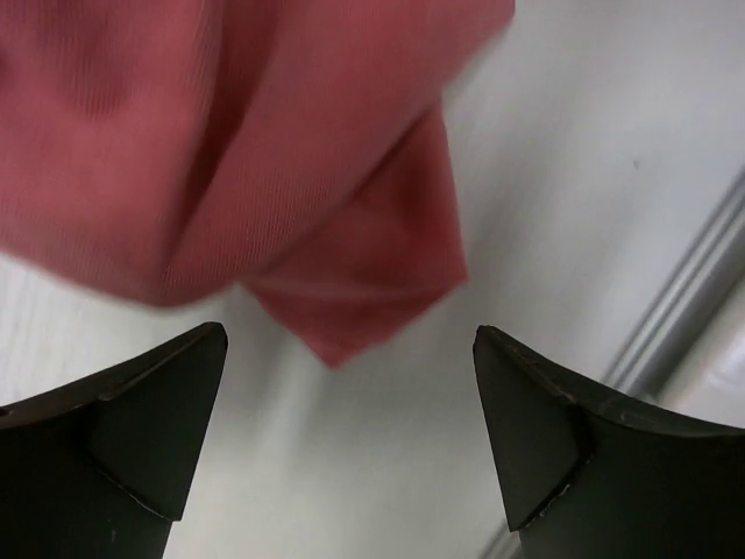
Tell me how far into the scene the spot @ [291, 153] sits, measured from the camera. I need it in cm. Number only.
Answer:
13.1
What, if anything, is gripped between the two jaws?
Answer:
Nothing is gripped between the jaws, which are open.
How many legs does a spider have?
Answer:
Eight legs
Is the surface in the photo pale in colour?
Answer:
Yes, the surface is a pale whitish grey.
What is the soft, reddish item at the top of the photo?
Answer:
It is a piece of folded fabric.
